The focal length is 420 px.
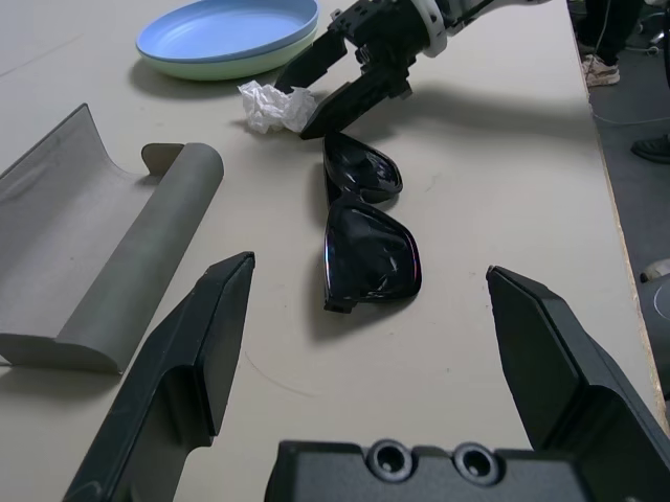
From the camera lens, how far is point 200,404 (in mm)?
84

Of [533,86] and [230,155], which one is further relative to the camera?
[533,86]

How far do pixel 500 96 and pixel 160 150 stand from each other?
0.283 metres

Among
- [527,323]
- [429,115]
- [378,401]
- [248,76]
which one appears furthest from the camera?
[248,76]

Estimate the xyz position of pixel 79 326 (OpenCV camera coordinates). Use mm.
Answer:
(-109, 31, 174)

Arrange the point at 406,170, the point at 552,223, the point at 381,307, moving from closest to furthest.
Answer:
the point at 381,307, the point at 552,223, the point at 406,170

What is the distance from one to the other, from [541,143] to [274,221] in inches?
8.17

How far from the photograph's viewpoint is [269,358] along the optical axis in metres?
0.194

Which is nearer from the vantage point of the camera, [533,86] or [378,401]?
[378,401]

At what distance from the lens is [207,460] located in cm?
16.4

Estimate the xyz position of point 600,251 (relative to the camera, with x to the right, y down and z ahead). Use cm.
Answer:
(15.1, -0.2, 23.0)

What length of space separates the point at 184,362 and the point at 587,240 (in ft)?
0.781

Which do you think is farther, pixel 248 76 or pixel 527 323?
pixel 248 76

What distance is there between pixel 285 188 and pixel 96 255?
0.403 ft

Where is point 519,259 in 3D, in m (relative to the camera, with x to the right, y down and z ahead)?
(0.104, 0.003, 0.229)

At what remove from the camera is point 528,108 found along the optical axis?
0.341 metres

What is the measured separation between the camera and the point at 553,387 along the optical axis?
87mm

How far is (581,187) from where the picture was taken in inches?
10.56

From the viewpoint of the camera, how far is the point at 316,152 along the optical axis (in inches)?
12.17

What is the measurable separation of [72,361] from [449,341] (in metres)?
0.174

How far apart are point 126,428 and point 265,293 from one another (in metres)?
0.154

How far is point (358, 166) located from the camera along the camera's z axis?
0.885 feet

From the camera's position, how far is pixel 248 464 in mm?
162
